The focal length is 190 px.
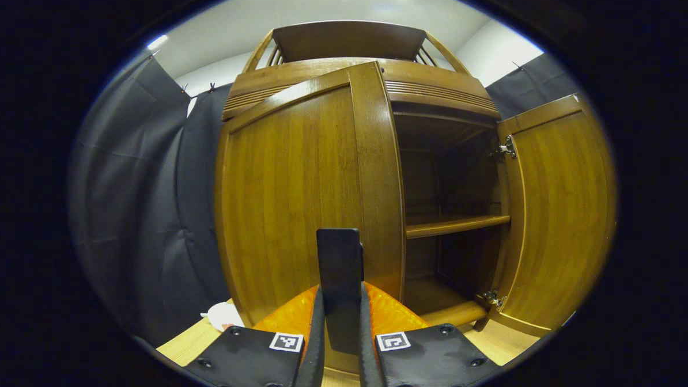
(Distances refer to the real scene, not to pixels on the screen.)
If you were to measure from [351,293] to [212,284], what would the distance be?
1075mm

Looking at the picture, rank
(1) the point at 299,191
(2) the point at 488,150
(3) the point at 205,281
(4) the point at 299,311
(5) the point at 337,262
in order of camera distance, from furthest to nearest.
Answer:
(3) the point at 205,281
(2) the point at 488,150
(1) the point at 299,191
(5) the point at 337,262
(4) the point at 299,311

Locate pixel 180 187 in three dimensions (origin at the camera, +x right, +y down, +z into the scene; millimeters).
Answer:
(-883, -52, 705)

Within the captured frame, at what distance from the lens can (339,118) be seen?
0.171 metres

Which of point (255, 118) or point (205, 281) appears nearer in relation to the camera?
point (255, 118)

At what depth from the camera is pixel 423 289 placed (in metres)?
0.500

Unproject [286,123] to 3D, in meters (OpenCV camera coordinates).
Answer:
(-0.068, -0.096, 0.200)

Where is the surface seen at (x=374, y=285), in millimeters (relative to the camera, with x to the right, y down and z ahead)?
(27, 90, 141)

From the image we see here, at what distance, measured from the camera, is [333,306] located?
10.8 centimetres

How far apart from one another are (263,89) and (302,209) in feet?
0.958

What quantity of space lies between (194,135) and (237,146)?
971 mm

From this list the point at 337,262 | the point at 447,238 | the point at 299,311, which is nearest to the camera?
the point at 299,311

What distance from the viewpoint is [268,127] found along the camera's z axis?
0.211 meters

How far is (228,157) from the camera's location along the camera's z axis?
24.9 centimetres

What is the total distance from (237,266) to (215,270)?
33.89 inches

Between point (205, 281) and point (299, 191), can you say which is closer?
point (299, 191)

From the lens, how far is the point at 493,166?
1.040 ft

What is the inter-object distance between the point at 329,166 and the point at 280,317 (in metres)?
0.147

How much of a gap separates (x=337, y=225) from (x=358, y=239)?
0.171ft

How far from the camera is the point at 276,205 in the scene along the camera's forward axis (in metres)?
0.196

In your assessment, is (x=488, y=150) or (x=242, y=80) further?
(x=488, y=150)

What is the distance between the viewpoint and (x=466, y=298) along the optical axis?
368 millimetres

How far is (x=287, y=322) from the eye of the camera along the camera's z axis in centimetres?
7.4
